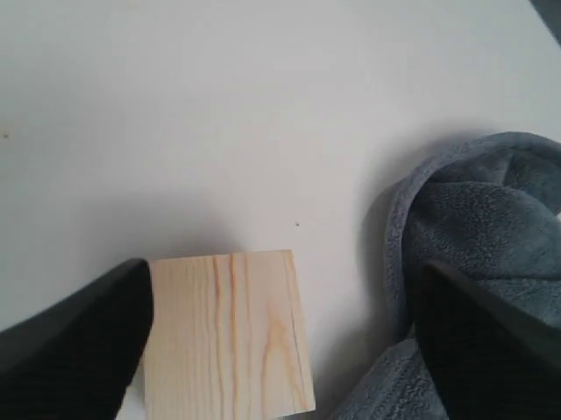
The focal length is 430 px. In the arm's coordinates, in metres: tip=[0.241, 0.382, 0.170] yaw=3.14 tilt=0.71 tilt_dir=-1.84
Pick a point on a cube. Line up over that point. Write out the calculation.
Cube: at (226, 332)
Spot straight below the gripper: (233, 322)
Offset right in the picture: about -0.003 m
Offset up in the picture: about -0.004 m
Picture right, in the arm's axes = (cos(yaw), sin(yaw)) = (cos(3.14), sin(3.14)) = (-1.000, 0.002)
Picture up, in the arm's axes = (-sin(yaw), cos(yaw)) = (-0.002, -1.000)
Move = offset right * picture right + offset up * picture up = -0.003 * (-1.000, 0.002) + (-0.004) * (-0.002, -1.000) = (0.003, 0.004) m
New position = tip + move = (0.241, 0.382) + (0.003, 0.004) = (0.244, 0.386) m
Distance to move = sqrt(0.003^2 + 0.004^2) = 0.005 m
Lined up already (within 0.02 m)? 0.005 < 0.02, so yes
